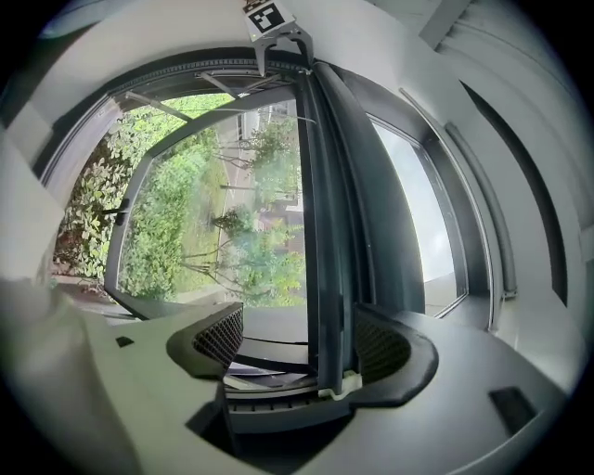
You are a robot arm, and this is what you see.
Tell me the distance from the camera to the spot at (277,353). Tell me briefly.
Somewhere near 149 millimeters.
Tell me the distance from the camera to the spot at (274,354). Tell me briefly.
Somewhere near 147 millimeters.
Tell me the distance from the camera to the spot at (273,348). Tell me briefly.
Somewhere near 161 millimeters.
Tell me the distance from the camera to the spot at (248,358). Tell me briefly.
Somewhere near 140 millimeters.
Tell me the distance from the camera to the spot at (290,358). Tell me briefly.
Somewhere near 138 millimeters.
